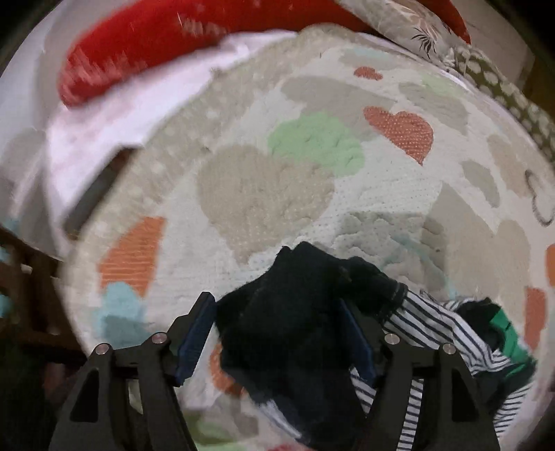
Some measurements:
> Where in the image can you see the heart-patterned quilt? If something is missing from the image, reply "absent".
(263, 194)
